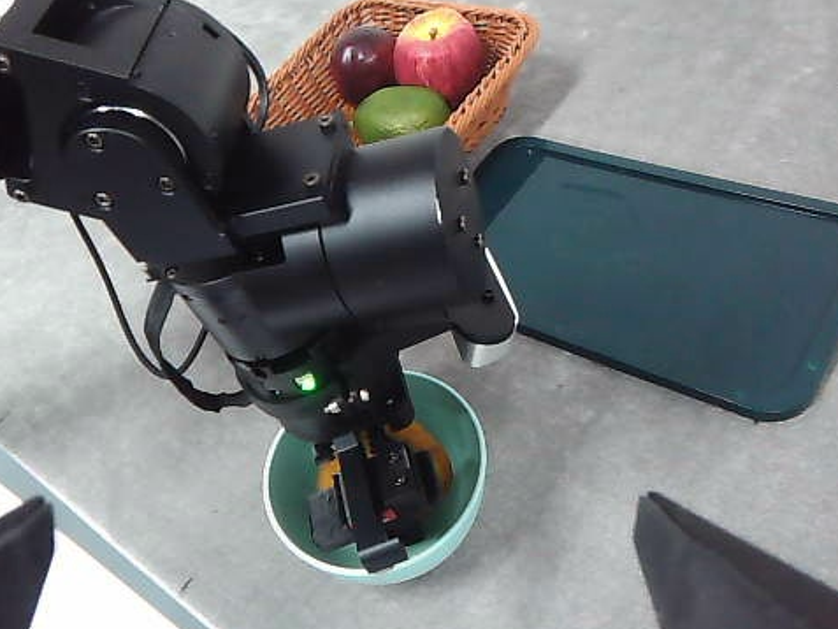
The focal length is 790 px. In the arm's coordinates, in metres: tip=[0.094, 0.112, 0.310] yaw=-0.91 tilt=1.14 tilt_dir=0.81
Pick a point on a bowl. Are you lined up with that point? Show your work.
Bowl: pixel (468, 436)
Where the gripper would land if it went straight down: below the image
Offset right in the image ≈ -0.010 m
Offset up in the image ≈ 0.180 m
Image right, in the arm's axes = (cos(yaw), sin(yaw)) = (cos(-0.91), sin(-0.91)) = (0.614, -0.790)
Image up, in the arm's axes = (-sin(yaw), cos(yaw)) = (0.790, 0.614)
Move = offset right * image right + offset up * image up = -0.010 * (0.614, -0.790) + 0.180 * (0.790, 0.614) = (0.136, 0.118) m
Target = tip + move = (0.094, 0.112) + (0.136, 0.118) = (0.230, 0.230) m
Distance to move = sqrt(0.136^2 + 0.118^2) = 0.180 m
Lined up (within 0.02 m)? 0.180 >= 0.02, so no
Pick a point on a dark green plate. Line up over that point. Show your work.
Dark green plate: pixel (666, 287)
Where the gripper would land if it went straight down: below the image
Offset right in the image ≈ 0.118 m
Offset up in the image ≈ 0.290 m
Image right, in the arm's axes = (cos(yaw), sin(yaw)) = (cos(-0.91), sin(-0.91)) = (0.614, -0.790)
Image up, in the arm's axes = (-sin(yaw), cos(yaw)) = (0.790, 0.614)
Move = offset right * image right + offset up * image up = 0.118 * (0.614, -0.790) + 0.290 * (0.790, 0.614) = (0.302, 0.085) m
Target = tip + move = (0.094, 0.112) + (0.302, 0.085) = (0.396, 0.197) m
Distance to move = sqrt(0.302^2 + 0.085^2) = 0.314 m
Lined up already (within 0.02 m)? 0.314 >= 0.02, so no
